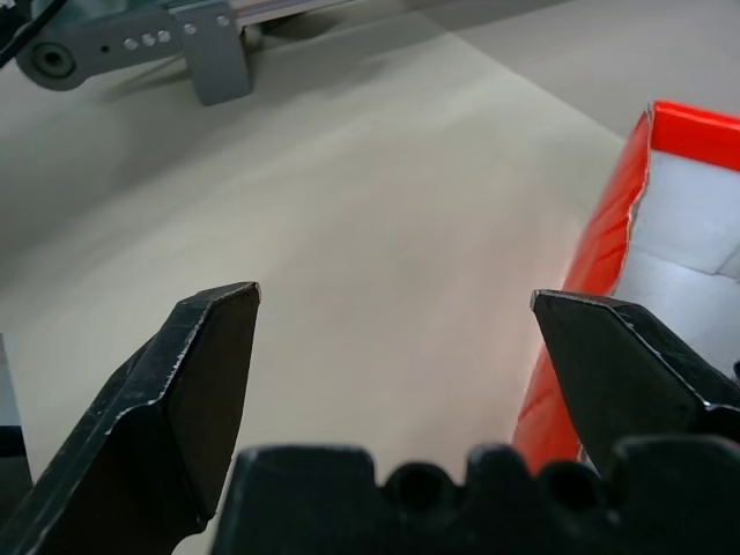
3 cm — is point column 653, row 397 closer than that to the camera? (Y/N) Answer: N
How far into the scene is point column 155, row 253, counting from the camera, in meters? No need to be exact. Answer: I'd say 0.24 m.
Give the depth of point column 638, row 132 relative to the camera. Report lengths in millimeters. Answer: 184 mm or so.
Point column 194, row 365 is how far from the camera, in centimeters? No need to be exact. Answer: About 7 cm.
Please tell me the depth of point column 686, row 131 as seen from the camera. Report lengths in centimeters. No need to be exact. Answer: Depth: 17 cm.
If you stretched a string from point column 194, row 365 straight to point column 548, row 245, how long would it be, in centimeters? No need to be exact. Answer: About 21 cm.
